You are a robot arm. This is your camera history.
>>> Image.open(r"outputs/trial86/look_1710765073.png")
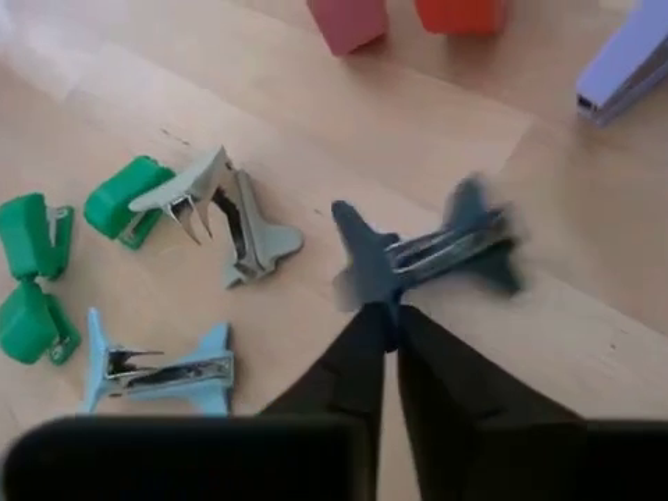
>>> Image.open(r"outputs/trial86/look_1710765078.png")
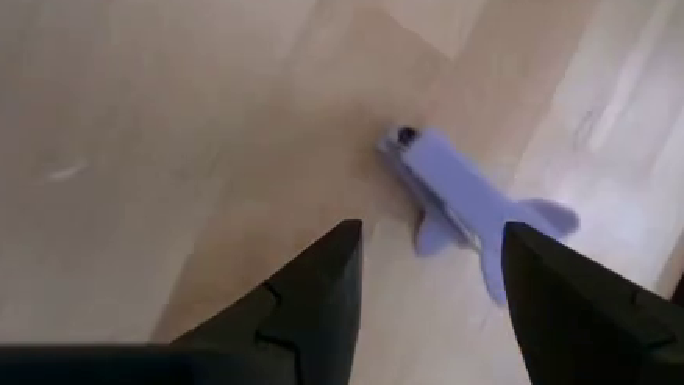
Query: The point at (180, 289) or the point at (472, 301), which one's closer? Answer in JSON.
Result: {"estimate": "point at (180, 289)"}
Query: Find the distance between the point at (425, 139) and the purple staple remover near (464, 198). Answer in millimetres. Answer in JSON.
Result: {"estimate_mm": 18}
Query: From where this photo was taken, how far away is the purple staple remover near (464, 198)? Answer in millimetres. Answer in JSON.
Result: {"estimate_mm": 128}
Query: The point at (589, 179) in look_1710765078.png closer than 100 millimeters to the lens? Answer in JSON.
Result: {"estimate": false}
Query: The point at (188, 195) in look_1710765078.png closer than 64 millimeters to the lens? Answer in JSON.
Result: {"estimate": false}
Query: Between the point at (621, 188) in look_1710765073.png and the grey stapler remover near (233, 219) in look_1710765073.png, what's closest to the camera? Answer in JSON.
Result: {"estimate": "point at (621, 188) in look_1710765073.png"}
